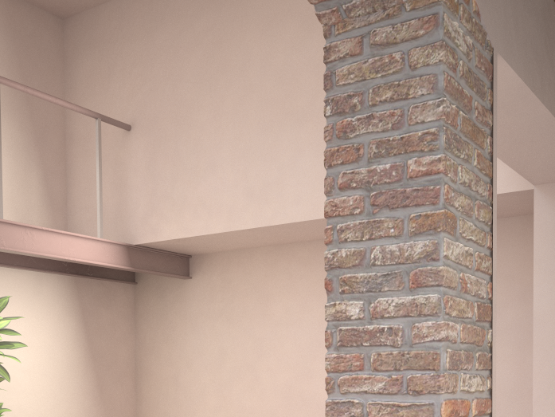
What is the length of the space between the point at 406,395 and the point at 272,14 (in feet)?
13.4

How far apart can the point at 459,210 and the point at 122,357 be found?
518 cm

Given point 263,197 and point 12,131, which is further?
point 12,131

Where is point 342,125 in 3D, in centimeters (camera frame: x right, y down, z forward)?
(20, -24, 233)

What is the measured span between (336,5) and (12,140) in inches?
183

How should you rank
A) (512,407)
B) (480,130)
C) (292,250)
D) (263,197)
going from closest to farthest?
(480,130)
(512,407)
(263,197)
(292,250)

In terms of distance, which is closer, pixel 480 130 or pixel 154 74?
pixel 480 130

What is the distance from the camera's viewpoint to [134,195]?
622 centimetres

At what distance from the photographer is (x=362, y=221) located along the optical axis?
2.22 meters

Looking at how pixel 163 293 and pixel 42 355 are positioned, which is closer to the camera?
pixel 42 355

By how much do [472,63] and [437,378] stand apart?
39.4 inches

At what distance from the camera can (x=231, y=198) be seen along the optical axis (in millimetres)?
5614

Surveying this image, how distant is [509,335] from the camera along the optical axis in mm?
4856

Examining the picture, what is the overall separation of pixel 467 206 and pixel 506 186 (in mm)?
2296

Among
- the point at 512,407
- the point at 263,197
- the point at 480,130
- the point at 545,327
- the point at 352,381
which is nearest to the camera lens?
the point at 352,381

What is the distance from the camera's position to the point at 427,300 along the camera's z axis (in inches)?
80.7

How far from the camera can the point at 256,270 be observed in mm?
6222

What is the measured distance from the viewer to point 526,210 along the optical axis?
190 inches

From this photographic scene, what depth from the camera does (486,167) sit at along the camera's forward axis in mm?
2401

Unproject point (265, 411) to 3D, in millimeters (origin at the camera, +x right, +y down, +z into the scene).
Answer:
(-113, 1669, 5916)

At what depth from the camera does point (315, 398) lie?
5.65 m

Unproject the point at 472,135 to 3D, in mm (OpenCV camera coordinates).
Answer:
(599, -218, 2318)

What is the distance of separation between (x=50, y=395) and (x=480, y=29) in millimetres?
4900
